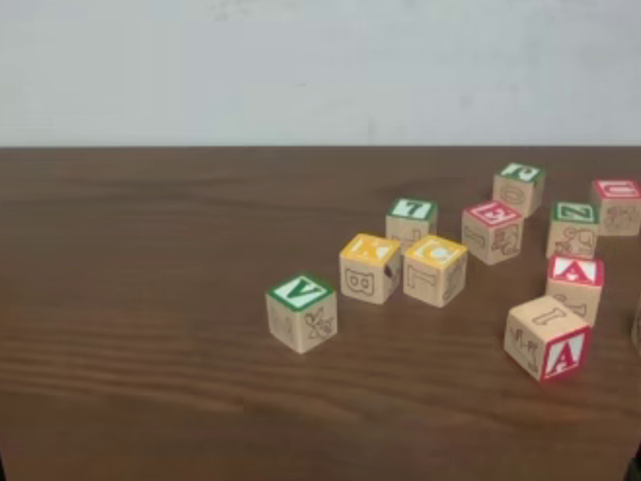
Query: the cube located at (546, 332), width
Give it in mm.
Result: It's about 45 millimetres across.
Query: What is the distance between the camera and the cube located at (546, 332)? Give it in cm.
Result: 32.2 centimetres.
